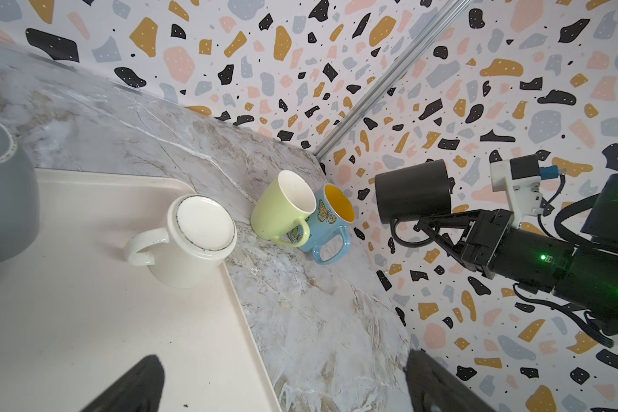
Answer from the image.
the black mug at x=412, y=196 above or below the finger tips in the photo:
above
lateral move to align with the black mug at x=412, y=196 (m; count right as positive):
+0.181
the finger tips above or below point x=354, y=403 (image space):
above
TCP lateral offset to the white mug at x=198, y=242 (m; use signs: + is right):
-0.092
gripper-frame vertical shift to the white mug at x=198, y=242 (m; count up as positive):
-0.041
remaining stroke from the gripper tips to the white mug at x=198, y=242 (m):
0.159
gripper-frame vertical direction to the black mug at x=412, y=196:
down
